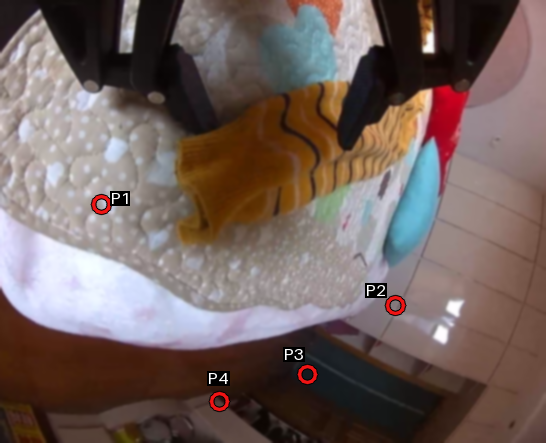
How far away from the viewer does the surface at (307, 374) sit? 278.6 cm
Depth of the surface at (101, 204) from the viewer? 9.2 cm
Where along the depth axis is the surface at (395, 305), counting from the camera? 188.6 cm
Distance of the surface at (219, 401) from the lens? 124.9 cm
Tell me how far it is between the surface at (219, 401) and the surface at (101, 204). 172.7 cm
